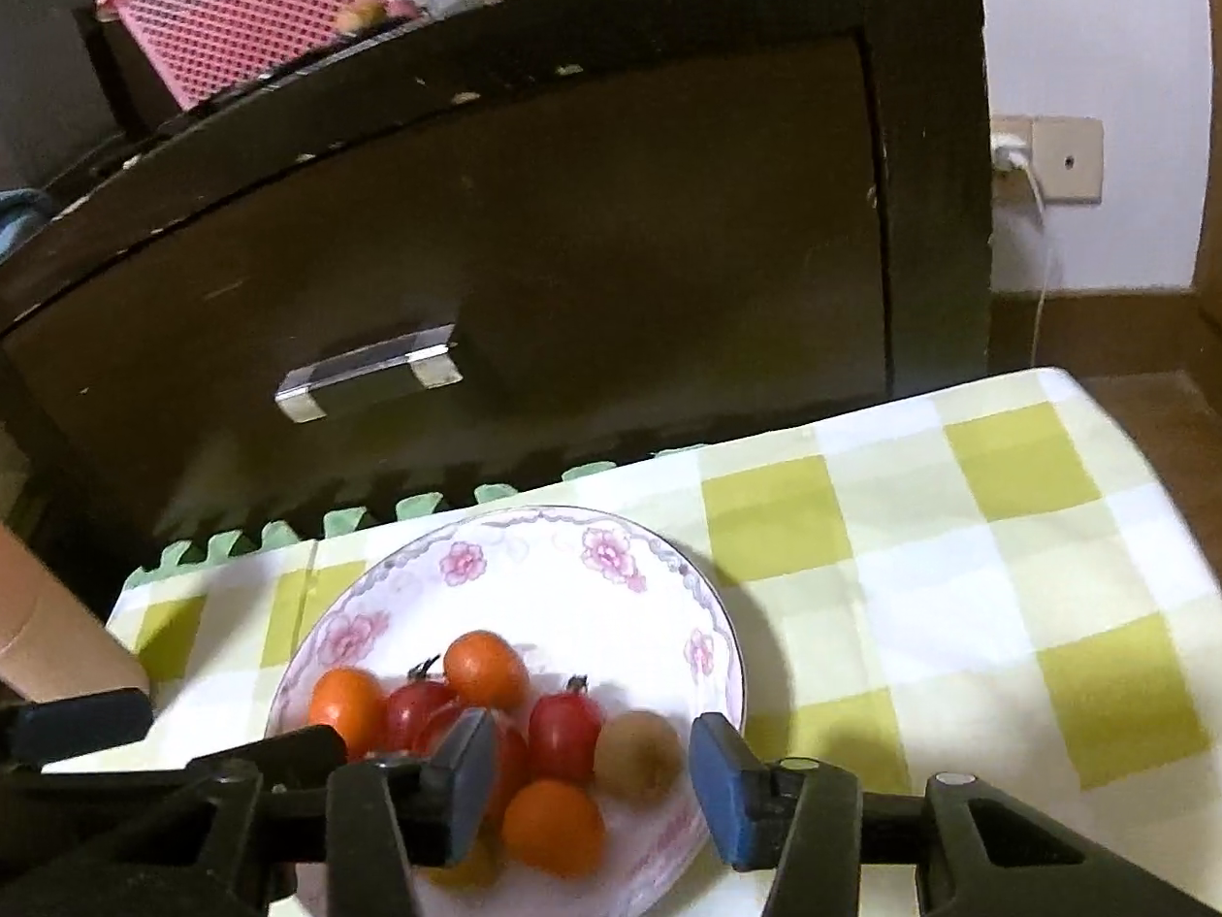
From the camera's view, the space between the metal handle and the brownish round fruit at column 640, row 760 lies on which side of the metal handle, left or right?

Right.

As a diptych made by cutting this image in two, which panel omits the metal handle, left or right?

Right.

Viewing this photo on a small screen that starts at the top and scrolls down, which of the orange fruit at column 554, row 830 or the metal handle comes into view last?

The orange fruit.

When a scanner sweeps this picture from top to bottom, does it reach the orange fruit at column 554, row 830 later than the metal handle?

Yes.

